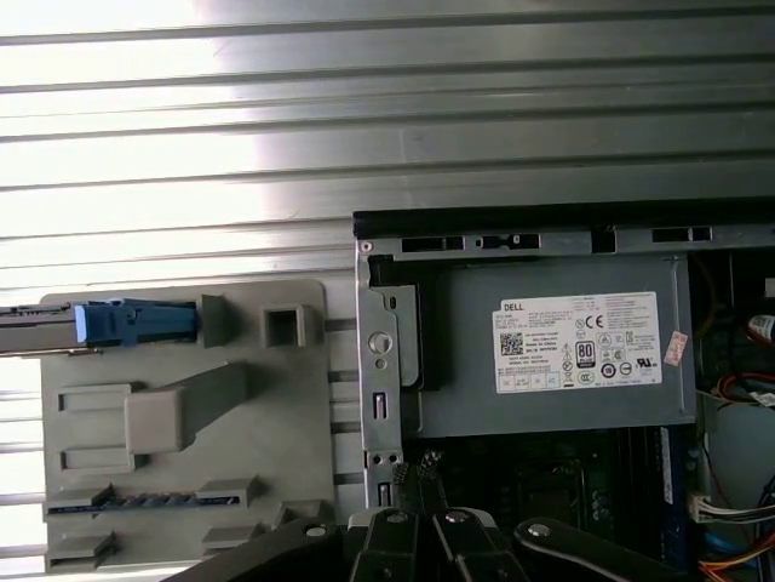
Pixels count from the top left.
depth of the gray slotted fixture plate near (x=273, y=439)
Answer: 36.1 centimetres.
How much distance separates the camera from the white sticker near (x=583, y=340)?
Answer: 21.7 centimetres.
gripper aperture needed for the white sticker near (x=583, y=340)?
Answer: 4.1 centimetres.
Give an estimate of the overall length of the white sticker near (x=583, y=340).
Answer: 7.6 centimetres.
